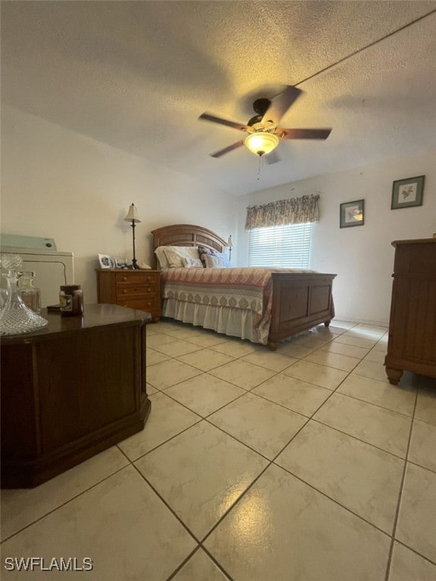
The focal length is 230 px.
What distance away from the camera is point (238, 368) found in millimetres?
1772

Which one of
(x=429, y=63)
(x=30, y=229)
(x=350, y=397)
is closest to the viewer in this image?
(x=350, y=397)

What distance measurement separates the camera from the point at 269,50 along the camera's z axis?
1636 mm

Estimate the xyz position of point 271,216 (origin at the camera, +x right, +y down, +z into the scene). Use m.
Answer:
(1.03, -1.42, 4.43)

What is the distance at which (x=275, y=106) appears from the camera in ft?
7.13

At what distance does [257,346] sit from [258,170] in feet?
9.29

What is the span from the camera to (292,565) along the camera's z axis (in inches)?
23.2

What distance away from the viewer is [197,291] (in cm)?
284

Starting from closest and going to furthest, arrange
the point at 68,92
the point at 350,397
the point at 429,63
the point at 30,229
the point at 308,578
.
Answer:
the point at 308,578 → the point at 350,397 → the point at 429,63 → the point at 68,92 → the point at 30,229

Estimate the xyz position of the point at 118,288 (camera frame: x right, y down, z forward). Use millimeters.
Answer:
(-1206, -23, 2791)

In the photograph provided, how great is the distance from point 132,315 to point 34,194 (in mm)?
2506

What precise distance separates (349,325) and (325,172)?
249cm

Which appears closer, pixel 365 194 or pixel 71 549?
pixel 71 549

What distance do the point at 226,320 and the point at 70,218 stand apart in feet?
7.51

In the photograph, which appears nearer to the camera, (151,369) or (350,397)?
(350,397)

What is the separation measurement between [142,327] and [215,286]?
1.52 metres

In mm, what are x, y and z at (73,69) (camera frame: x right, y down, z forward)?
(-1171, -1797, 1870)

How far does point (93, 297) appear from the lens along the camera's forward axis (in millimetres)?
3123

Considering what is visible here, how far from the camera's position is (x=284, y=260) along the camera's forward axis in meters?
4.45

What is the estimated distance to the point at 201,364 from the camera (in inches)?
72.4

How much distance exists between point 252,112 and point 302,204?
2107mm

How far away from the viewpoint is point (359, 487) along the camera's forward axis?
81 cm

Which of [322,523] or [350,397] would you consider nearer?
[322,523]
